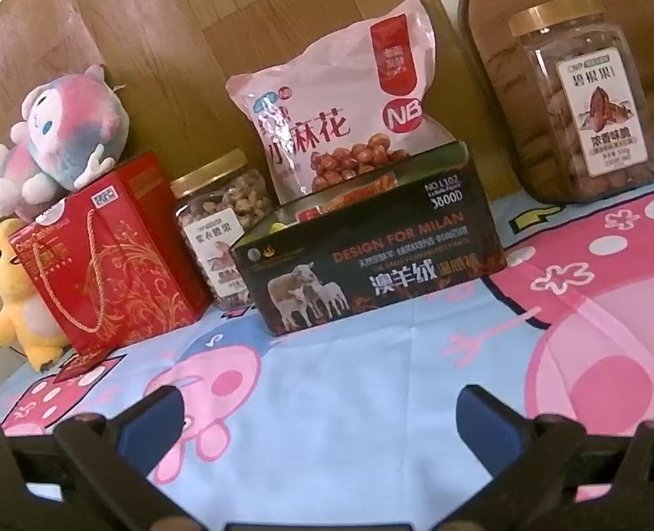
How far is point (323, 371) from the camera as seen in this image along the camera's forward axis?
312mm

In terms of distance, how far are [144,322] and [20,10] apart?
49.8cm

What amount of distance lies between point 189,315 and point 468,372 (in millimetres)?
356

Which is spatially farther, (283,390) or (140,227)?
(140,227)

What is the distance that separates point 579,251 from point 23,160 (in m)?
0.593

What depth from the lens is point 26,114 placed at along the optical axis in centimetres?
51.8

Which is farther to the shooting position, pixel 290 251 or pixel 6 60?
pixel 6 60

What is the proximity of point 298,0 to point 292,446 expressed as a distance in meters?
0.454

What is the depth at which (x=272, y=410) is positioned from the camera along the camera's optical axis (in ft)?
0.970

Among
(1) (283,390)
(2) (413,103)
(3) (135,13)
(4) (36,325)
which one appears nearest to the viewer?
(1) (283,390)

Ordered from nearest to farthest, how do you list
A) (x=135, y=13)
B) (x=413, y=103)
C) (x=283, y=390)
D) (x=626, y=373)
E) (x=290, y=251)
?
(x=626, y=373) < (x=283, y=390) < (x=290, y=251) < (x=413, y=103) < (x=135, y=13)

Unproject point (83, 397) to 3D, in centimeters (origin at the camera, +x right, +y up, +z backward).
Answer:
(-25.6, -13.7, -44.7)

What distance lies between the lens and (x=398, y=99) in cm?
45.3

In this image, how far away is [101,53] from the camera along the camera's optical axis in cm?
53.9

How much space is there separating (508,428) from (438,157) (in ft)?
1.025

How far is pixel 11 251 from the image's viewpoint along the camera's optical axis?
541 millimetres

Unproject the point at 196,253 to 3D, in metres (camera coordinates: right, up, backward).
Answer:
(-0.136, 0.013, -0.492)

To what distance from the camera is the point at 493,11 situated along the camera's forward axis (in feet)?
1.437

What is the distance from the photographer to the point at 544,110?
1.184 feet

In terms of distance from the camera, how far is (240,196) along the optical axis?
18.67 inches

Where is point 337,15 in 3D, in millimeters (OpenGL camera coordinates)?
(12, 276, -480)

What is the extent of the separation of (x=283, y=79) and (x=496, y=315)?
33.8cm
